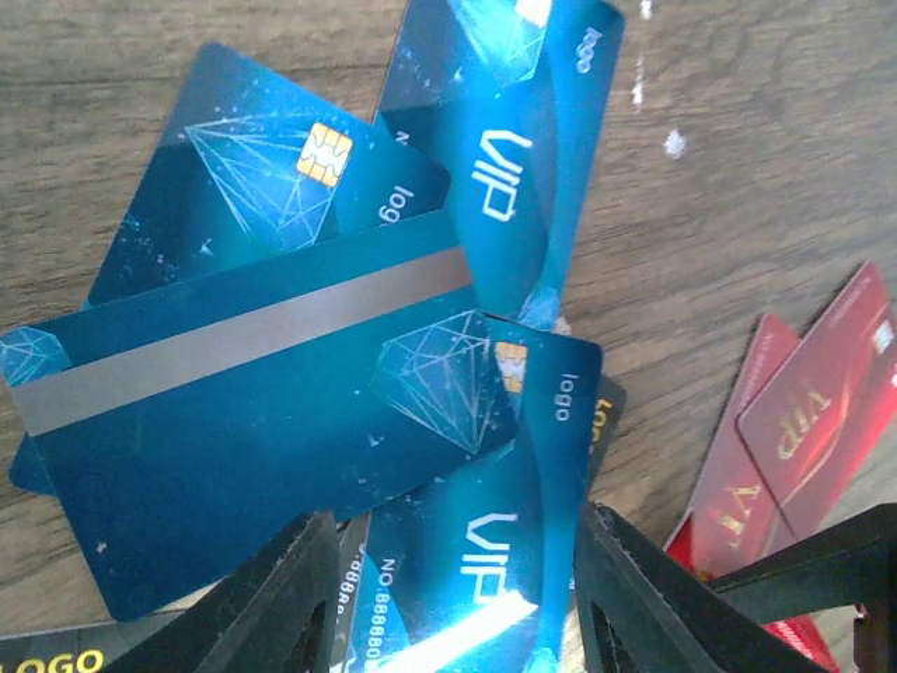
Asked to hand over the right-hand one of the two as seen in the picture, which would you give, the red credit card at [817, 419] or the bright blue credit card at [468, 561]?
The red credit card
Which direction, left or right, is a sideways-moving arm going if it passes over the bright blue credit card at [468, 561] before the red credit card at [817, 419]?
Right
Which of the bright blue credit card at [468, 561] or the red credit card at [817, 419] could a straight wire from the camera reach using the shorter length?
The bright blue credit card
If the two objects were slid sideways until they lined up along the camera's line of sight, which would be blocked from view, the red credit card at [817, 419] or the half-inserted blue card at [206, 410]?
The red credit card
